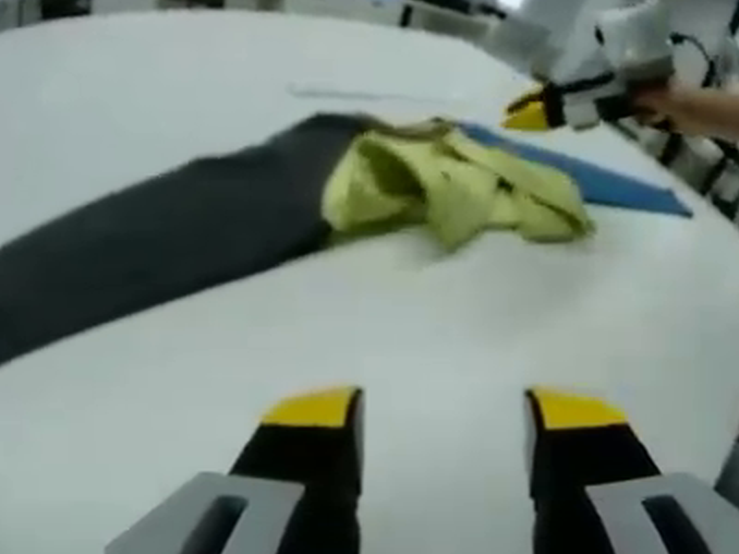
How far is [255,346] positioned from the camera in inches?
7.91

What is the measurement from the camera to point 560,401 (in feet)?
0.320

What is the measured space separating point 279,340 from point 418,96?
18.44 inches

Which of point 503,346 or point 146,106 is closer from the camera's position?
point 503,346

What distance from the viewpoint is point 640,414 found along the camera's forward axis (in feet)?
0.668

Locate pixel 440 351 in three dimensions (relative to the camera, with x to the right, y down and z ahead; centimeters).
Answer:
(4.0, 4.4, 22.3)

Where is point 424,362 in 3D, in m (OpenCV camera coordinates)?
(0.029, 0.048, 0.216)

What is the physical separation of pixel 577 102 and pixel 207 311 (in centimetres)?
35.9

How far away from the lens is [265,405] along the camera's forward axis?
0.179m

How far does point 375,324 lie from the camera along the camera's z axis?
23.0 centimetres

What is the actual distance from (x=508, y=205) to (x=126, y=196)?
32.9 centimetres

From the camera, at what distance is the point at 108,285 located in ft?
0.651

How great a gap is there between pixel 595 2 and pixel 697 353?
455.5cm

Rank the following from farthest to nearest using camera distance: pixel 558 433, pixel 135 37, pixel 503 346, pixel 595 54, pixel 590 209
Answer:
pixel 595 54
pixel 135 37
pixel 590 209
pixel 503 346
pixel 558 433

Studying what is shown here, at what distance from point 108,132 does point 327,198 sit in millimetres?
243

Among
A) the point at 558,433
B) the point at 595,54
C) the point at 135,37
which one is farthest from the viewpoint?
the point at 595,54

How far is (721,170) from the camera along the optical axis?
4.464ft

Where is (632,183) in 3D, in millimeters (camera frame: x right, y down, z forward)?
(404, -137, 497)

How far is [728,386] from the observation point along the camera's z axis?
8.88 inches

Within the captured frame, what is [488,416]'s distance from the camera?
195 mm

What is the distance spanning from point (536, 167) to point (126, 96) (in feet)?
1.648

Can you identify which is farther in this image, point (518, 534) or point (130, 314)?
point (130, 314)

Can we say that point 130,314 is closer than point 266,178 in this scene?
Yes
